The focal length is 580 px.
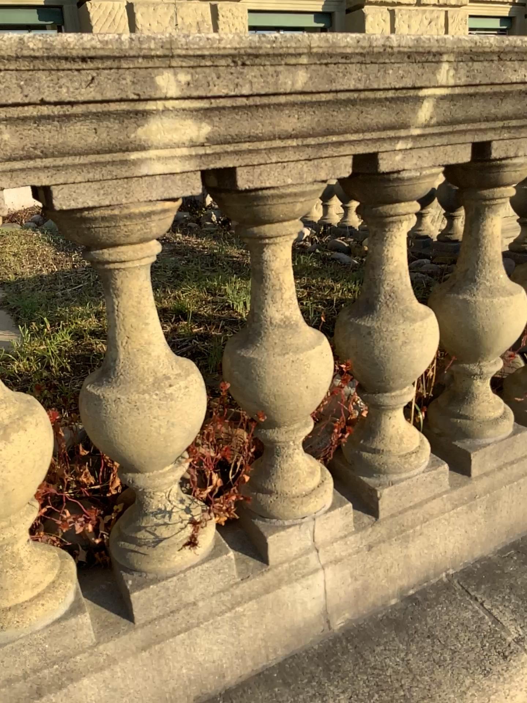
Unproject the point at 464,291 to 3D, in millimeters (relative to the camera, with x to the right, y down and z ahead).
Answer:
(425, -111, 1216)

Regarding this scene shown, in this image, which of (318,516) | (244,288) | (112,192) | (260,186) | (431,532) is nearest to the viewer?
(112,192)

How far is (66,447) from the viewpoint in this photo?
1.24 metres

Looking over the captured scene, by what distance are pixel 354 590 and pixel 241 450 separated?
1.20 ft

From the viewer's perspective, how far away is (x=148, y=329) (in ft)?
2.95

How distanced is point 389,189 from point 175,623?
84cm

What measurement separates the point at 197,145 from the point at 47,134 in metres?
0.19

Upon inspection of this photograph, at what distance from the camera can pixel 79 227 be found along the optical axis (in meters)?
0.80

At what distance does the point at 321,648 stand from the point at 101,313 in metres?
0.76

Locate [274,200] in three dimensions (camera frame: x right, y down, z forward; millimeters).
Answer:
(19, -224, 901)

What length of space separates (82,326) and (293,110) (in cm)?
141

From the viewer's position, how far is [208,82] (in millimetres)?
696

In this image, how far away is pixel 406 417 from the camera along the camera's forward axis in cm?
134

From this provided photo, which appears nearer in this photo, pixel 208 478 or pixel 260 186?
pixel 260 186

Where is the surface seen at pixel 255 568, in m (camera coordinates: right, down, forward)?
(-0.01, 0.41, 1.06)

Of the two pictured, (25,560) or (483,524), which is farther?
(483,524)

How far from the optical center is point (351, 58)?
0.77 m

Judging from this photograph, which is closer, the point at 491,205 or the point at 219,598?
the point at 219,598

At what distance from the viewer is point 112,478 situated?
1120mm

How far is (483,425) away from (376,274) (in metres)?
0.47

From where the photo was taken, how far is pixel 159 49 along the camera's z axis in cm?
66

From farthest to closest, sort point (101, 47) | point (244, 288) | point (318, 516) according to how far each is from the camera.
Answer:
point (244, 288)
point (318, 516)
point (101, 47)

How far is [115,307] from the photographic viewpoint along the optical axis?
0.88 meters
